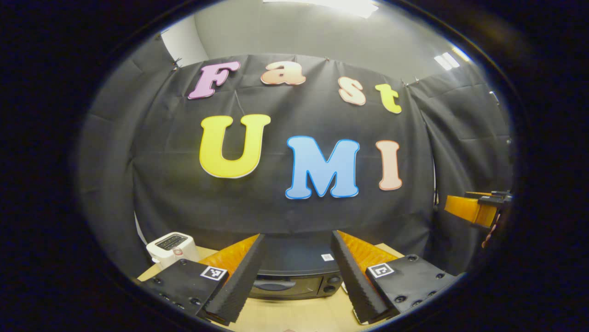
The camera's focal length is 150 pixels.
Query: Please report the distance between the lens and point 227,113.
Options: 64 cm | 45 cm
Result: 64 cm
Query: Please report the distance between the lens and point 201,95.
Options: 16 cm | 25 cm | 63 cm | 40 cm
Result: 63 cm
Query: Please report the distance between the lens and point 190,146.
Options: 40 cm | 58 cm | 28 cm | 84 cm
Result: 58 cm
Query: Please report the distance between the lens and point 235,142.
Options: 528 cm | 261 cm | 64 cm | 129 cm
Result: 64 cm
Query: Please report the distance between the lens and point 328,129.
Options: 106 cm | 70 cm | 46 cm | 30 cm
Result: 70 cm
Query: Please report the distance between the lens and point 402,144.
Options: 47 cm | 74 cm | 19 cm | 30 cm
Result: 74 cm
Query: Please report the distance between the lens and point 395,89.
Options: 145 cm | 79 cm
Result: 79 cm
